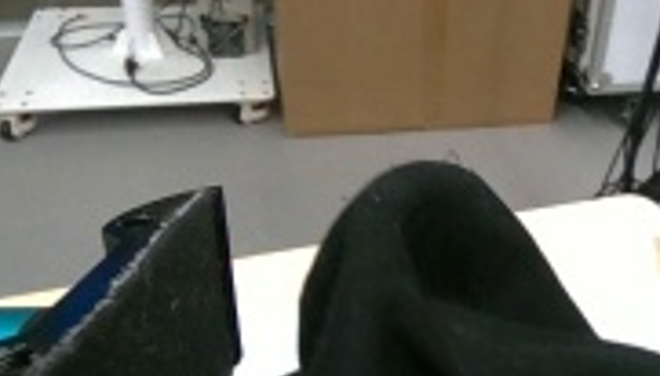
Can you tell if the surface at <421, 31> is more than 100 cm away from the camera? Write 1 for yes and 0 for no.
1
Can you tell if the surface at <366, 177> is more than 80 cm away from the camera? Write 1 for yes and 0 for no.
1
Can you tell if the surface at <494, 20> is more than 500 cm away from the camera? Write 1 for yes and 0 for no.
0
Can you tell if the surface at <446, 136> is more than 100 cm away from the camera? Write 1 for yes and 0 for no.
1
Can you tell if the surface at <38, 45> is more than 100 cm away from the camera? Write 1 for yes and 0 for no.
1
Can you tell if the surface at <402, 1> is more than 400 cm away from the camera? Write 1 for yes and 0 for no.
0
